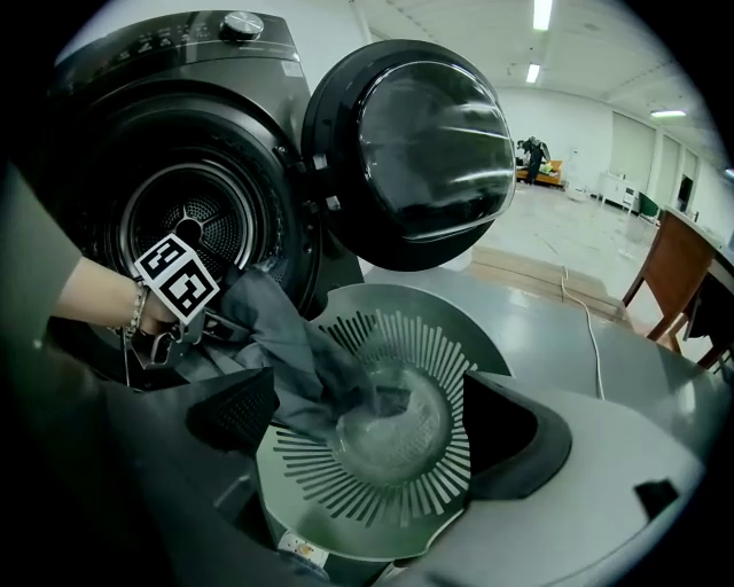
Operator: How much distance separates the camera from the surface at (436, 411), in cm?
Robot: Somewhere near 35 cm.
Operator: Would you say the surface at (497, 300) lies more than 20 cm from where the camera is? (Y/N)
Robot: Y
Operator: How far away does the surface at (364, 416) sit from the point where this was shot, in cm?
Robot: Around 38 cm.
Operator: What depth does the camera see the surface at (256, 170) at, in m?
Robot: I'd estimate 0.22 m.
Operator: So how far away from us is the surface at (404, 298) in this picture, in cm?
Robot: That's 28 cm.
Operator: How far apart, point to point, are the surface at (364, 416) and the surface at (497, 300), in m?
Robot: About 0.60 m apart.
